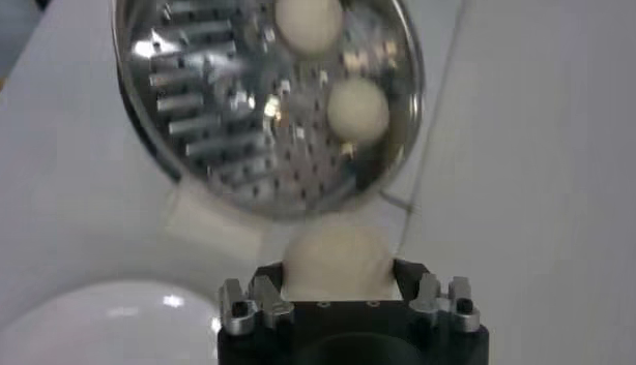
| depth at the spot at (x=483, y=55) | 63.4 centimeters |
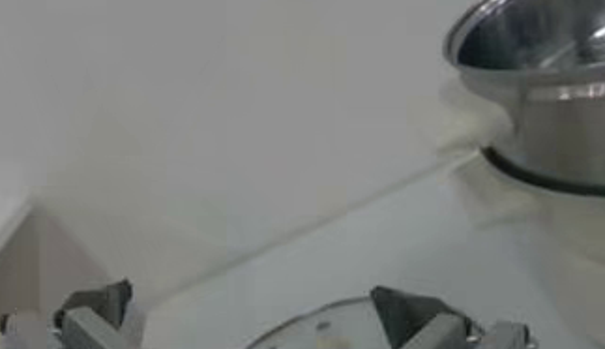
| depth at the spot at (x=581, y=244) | 40.4 centimeters |
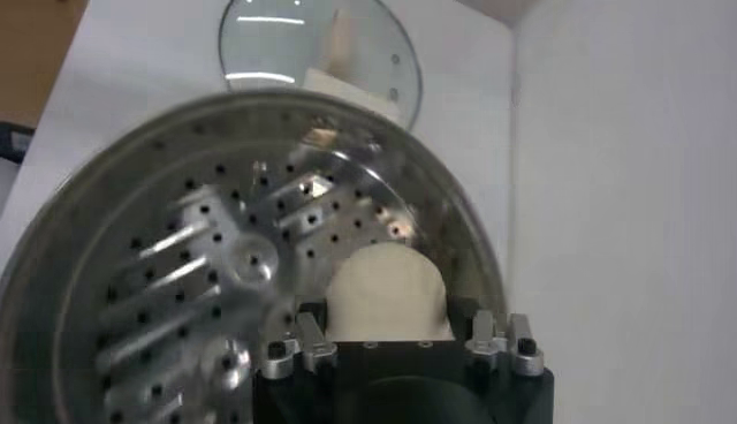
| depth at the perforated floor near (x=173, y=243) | 27.1 centimeters |
